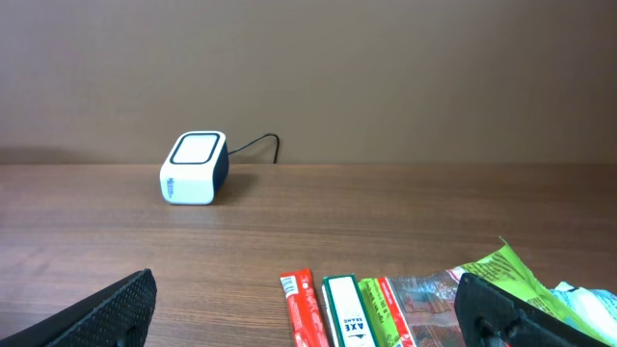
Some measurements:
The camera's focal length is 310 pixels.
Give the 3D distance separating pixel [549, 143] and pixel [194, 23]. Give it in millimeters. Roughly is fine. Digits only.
685
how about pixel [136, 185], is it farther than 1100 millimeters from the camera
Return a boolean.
False
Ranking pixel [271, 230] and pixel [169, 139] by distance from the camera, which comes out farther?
pixel [169, 139]
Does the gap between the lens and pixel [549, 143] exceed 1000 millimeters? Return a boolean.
False
